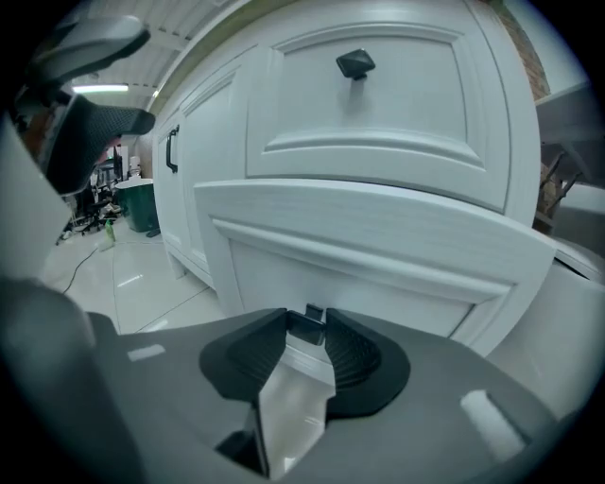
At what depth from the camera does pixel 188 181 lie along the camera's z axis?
25.5cm

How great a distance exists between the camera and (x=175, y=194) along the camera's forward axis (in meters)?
0.324

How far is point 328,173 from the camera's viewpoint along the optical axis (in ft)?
0.362

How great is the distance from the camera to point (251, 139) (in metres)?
0.142

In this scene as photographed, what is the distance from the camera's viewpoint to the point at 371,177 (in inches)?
3.73

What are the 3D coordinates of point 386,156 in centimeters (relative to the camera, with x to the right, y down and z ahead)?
(6.0, -6.1, 8.6)

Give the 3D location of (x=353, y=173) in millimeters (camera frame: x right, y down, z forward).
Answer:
(38, -52, 101)

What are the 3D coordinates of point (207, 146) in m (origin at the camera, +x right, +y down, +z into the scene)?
(-0.164, -0.160, 0.189)

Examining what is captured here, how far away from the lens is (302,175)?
0.121 meters

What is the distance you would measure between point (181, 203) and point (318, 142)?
16.02 inches

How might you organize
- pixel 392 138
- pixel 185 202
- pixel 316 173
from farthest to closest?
pixel 185 202 → pixel 316 173 → pixel 392 138

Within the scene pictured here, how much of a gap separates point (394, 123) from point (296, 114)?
0.290 feet

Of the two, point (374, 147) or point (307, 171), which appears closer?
point (374, 147)

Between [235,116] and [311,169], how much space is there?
0.474 ft

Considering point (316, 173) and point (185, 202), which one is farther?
point (185, 202)

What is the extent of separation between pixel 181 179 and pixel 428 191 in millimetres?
461

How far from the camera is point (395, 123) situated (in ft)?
0.257

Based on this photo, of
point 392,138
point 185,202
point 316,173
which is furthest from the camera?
point 185,202

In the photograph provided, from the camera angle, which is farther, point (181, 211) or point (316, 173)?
point (181, 211)

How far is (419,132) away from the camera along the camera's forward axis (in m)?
0.072

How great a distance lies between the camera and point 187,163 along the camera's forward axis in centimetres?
24.0

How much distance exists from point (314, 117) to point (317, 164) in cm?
4.7

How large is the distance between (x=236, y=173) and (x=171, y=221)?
0.452 metres
